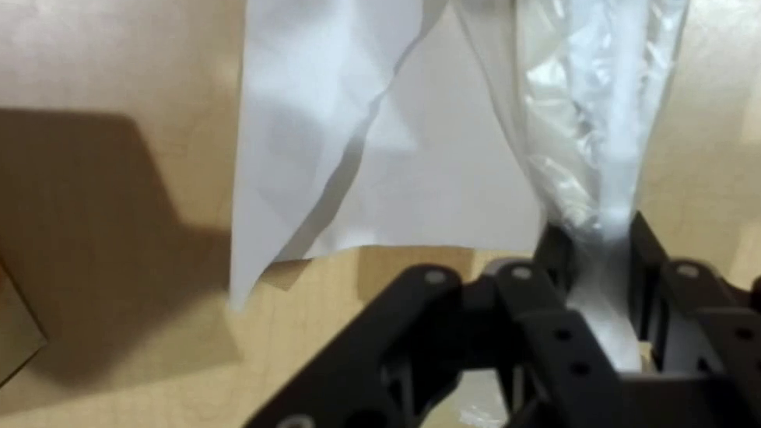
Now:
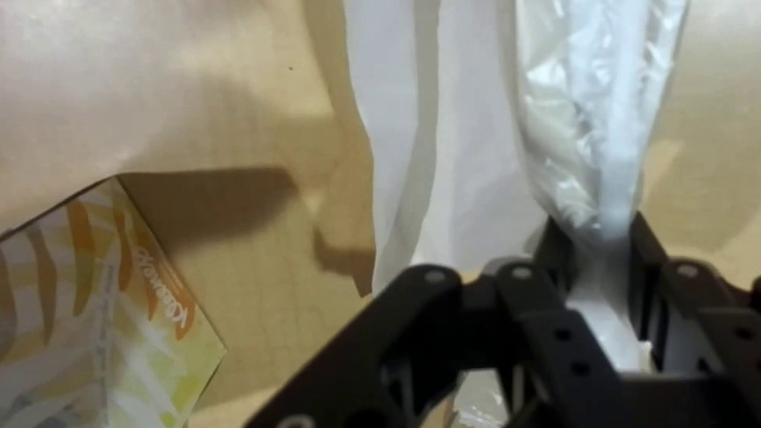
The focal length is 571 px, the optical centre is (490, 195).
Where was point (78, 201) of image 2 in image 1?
out of view
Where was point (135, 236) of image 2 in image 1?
out of view
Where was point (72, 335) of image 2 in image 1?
out of view
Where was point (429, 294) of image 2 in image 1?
on the gripper
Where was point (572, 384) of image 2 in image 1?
on the gripper
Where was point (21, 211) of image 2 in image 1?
out of view
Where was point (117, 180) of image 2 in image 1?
out of view
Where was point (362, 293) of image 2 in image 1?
[223, 286]
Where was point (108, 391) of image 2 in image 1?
out of view
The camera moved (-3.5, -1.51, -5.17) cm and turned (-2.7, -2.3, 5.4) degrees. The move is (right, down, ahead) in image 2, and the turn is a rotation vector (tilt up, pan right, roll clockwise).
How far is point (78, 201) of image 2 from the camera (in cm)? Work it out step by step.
In image 1: out of view, so can't triangulate
Depth by eye ≈ 25.1 cm
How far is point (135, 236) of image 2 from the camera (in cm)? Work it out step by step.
In image 1: out of view, so can't triangulate
Depth by eye ≈ 27.5 cm
